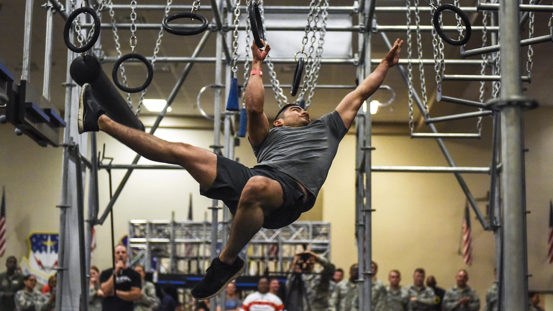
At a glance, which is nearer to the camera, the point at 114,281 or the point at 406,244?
the point at 114,281

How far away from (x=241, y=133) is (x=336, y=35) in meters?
2.37

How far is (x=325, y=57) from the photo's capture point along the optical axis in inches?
282

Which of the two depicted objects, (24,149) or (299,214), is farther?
(24,149)

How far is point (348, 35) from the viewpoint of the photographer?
7219mm

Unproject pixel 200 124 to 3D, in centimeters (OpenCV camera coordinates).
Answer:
(-177, -71, 1616)

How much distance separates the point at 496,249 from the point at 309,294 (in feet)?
10.1

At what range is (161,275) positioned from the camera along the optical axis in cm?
1038

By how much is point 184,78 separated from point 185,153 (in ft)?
9.54

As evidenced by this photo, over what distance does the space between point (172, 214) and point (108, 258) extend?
1861mm

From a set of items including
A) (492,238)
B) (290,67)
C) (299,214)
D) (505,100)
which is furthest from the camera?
(492,238)

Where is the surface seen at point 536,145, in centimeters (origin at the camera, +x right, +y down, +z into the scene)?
(549, -22, 1473)

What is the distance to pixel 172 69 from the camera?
41.2 ft

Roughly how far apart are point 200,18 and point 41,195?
12.5 metres

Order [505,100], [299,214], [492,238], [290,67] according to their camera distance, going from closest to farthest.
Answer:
1. [505,100]
2. [299,214]
3. [290,67]
4. [492,238]

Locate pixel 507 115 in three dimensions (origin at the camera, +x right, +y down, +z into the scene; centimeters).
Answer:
(73, -13, 221)

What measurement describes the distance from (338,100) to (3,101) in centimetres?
1022

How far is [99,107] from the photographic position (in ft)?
12.5

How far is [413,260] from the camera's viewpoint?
604 inches

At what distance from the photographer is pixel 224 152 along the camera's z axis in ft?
20.2

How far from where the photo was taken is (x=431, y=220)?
1549 centimetres

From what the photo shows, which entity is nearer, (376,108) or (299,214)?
(299,214)

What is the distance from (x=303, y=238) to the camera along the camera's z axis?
13.0 metres
